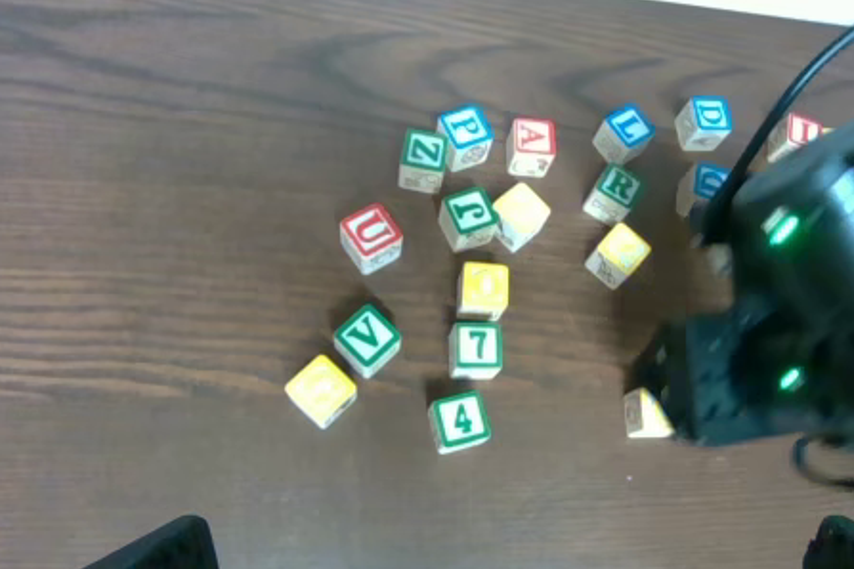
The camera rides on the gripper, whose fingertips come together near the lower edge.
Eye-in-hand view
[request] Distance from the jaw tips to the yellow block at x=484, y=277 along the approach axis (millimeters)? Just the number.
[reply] 309
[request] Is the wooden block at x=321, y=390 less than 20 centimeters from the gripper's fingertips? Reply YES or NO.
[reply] NO.
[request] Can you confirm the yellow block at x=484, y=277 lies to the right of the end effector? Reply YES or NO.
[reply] NO.
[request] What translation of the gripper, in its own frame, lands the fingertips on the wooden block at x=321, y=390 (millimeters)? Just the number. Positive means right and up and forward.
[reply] (-108, -118, 240)
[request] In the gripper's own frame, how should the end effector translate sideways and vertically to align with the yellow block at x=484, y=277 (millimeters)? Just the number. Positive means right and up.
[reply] (-15, -74)
